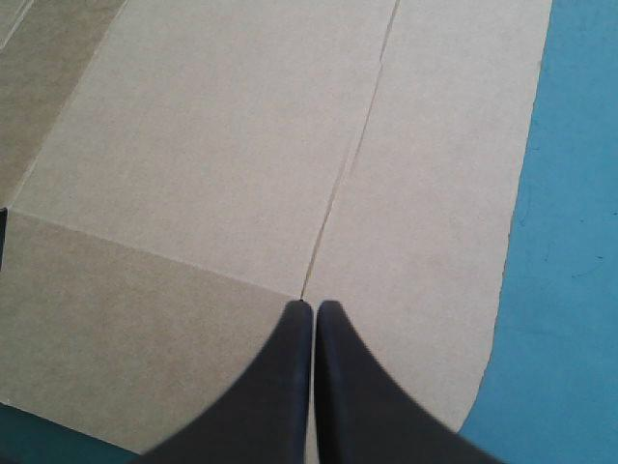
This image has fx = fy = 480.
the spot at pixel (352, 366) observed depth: 8.7 centimeters
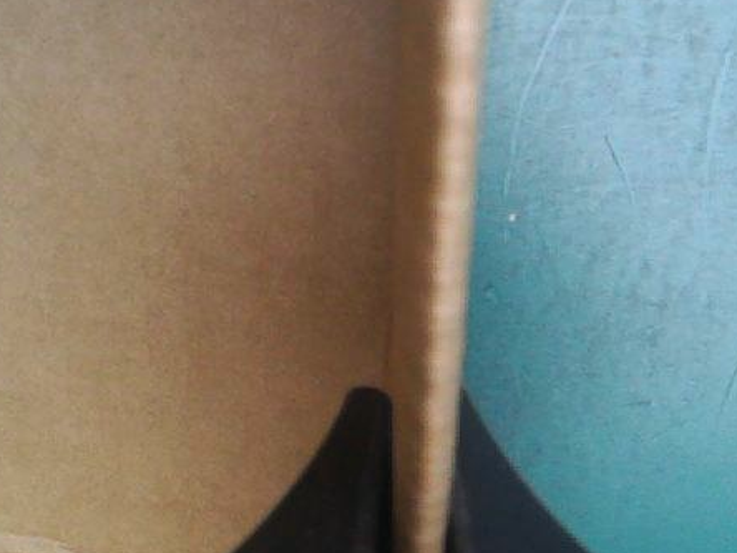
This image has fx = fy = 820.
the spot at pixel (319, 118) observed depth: 16.8 centimeters
